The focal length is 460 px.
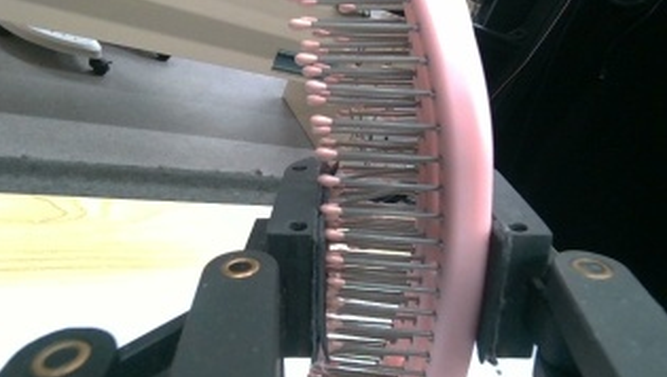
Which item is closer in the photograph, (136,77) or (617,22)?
(617,22)

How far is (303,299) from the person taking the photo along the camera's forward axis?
8.5cm

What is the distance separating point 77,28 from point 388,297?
50.45 inches

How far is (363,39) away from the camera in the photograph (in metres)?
0.092

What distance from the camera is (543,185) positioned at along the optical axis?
4.856 feet

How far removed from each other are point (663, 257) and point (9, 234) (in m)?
1.353

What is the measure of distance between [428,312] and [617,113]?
1.447 meters

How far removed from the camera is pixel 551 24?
1212mm

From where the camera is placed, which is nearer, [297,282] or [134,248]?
[297,282]

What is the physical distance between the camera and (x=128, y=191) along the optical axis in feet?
4.146

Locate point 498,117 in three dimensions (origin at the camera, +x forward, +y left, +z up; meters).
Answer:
(1.355, -0.493, 0.212)

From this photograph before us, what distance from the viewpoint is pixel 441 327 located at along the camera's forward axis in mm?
87

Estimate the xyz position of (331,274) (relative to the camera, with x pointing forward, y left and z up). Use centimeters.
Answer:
(9.4, 0.0, -1.7)

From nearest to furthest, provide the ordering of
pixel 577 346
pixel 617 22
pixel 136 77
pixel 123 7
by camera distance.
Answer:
pixel 577 346 → pixel 123 7 → pixel 617 22 → pixel 136 77

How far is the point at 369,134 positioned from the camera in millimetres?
92

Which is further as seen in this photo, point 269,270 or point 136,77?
point 136,77

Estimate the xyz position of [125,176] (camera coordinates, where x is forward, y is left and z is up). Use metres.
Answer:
(1.290, 0.583, 0.033)

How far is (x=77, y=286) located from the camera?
0.810 ft

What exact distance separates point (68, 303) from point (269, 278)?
0.211 meters

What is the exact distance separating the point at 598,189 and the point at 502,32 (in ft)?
1.746

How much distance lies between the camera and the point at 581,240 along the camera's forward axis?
136.5cm

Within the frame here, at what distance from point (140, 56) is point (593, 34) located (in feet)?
5.400

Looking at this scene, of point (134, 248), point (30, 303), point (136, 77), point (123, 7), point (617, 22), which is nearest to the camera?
point (30, 303)
